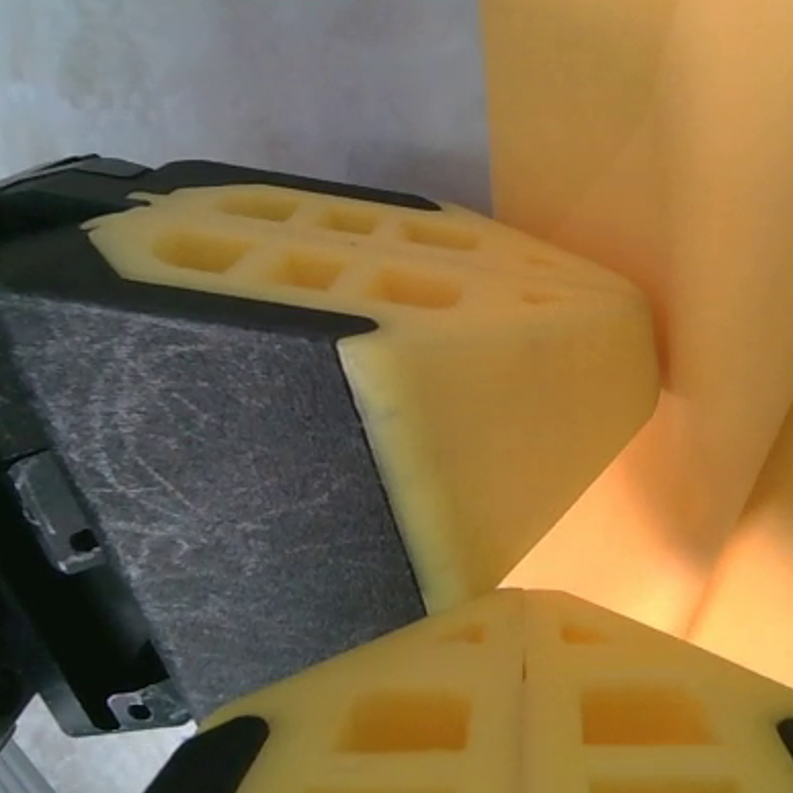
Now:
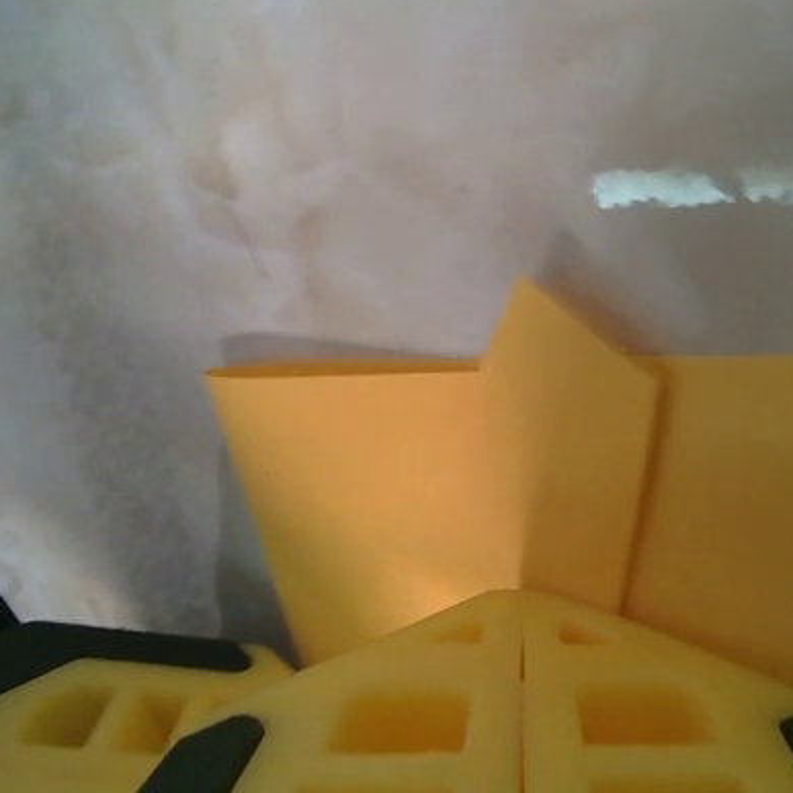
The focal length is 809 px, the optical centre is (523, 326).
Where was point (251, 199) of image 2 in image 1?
out of view
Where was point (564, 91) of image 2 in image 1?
out of view
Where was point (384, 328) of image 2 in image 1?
out of view
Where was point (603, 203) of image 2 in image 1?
out of view
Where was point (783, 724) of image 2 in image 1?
on the gripper
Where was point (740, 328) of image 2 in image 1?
out of view
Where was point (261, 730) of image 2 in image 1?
on the gripper
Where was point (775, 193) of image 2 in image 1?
out of view
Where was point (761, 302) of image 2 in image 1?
out of view
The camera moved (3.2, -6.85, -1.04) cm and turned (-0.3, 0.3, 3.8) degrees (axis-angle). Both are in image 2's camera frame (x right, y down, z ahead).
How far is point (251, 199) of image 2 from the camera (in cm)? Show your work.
In image 1: out of view, so can't triangulate
Depth by eye ≈ 10.1 cm
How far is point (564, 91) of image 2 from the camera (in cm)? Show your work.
In image 1: out of view, so can't triangulate
Depth by eye ≈ 6.8 cm
